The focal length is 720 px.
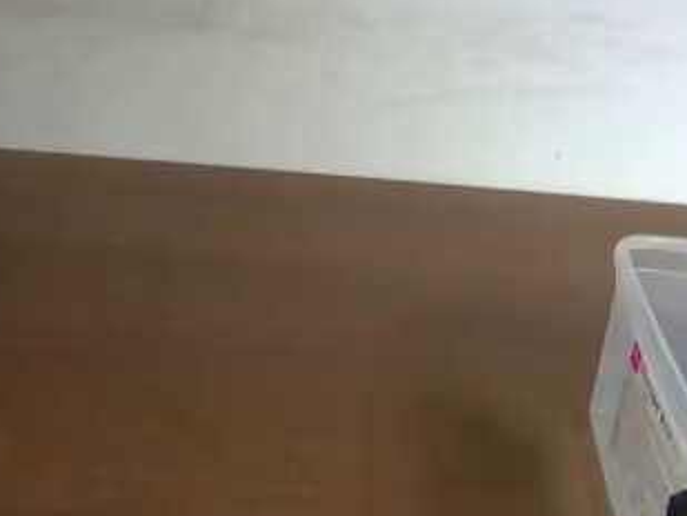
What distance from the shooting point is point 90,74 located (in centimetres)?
60.3

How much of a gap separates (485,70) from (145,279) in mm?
312

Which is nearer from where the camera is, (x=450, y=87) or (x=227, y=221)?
(x=227, y=221)

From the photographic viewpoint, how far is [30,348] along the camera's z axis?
15.64 inches

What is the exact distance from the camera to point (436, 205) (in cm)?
59.1

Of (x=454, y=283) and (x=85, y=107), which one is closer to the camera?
(x=454, y=283)

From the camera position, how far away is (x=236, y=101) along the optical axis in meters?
0.606

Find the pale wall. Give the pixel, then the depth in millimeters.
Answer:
(387, 10), 563 millimeters

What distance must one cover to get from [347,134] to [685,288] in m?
0.336

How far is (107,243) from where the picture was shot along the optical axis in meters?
0.506

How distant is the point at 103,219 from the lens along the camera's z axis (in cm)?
53.5

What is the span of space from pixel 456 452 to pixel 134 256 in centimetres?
26.0

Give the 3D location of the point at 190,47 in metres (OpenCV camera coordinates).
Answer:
(-0.125, -0.170, 0.586)

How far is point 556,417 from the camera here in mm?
376

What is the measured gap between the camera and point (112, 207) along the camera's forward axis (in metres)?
0.551

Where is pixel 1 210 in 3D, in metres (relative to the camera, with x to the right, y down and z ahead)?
(-0.260, -0.036, 0.539)

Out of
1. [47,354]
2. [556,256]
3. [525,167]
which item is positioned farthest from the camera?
[525,167]

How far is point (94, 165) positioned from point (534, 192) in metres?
0.380
